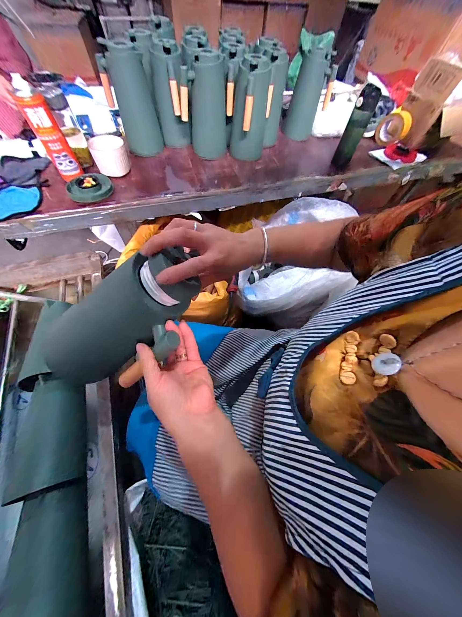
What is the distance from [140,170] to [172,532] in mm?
1086

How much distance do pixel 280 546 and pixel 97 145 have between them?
987mm

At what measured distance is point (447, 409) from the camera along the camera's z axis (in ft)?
0.42

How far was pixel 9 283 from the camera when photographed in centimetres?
69.8

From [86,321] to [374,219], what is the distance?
0.47 meters

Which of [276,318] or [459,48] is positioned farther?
[459,48]

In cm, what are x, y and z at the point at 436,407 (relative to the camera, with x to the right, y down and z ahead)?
(13.5, 6.5, 13.1)

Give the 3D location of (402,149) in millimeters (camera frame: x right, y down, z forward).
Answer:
(755, -700, 881)

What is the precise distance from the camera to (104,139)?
25.80 inches

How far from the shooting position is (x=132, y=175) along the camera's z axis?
70.9 centimetres

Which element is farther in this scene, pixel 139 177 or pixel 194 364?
pixel 139 177

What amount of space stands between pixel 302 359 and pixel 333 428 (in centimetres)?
6.7

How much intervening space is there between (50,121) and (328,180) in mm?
908

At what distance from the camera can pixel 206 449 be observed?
0.688 ft

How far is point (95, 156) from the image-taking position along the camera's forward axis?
2.104 feet

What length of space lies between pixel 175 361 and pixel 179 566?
518mm

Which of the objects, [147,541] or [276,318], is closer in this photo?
[147,541]

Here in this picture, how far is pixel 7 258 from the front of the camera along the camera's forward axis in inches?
55.33

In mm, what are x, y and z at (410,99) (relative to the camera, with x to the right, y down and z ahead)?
(772, -901, 864)

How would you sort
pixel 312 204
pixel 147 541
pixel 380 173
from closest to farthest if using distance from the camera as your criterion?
1. pixel 147 541
2. pixel 312 204
3. pixel 380 173

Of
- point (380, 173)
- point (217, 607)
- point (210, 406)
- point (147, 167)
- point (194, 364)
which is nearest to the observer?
point (210, 406)

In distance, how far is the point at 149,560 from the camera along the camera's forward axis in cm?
45.8

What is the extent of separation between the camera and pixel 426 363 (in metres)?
0.15
